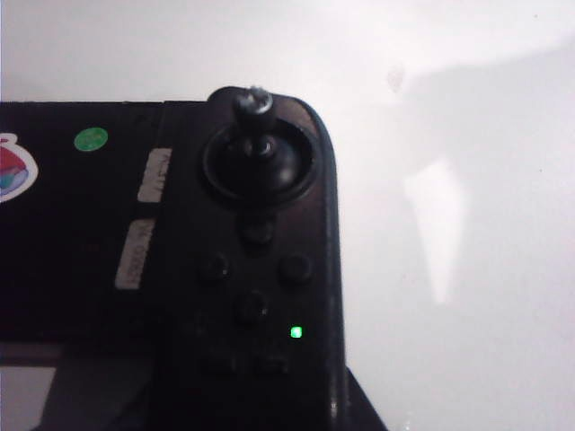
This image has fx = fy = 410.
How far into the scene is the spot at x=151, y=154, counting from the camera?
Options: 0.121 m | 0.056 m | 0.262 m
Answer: 0.121 m
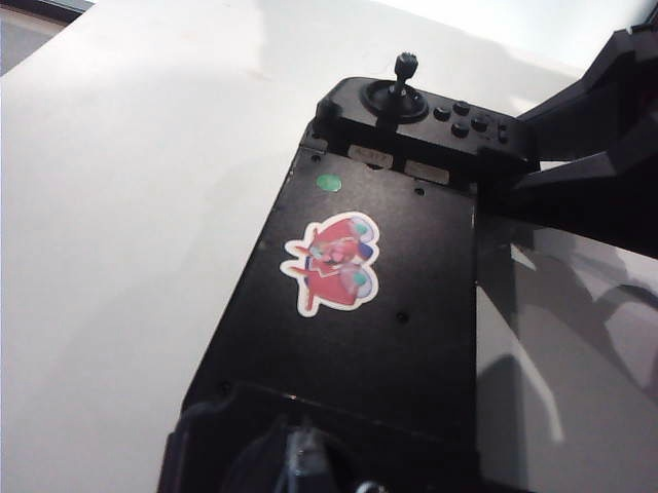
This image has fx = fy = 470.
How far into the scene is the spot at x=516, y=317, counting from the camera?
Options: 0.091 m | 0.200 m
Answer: 0.200 m
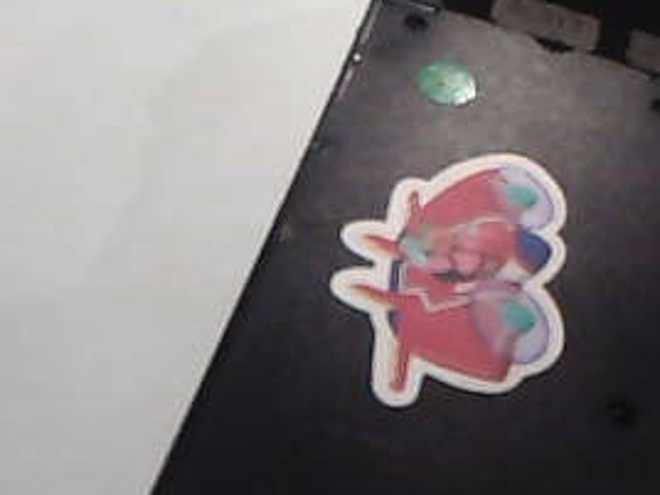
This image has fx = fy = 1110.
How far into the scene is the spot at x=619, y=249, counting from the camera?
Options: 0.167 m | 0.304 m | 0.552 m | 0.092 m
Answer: 0.167 m
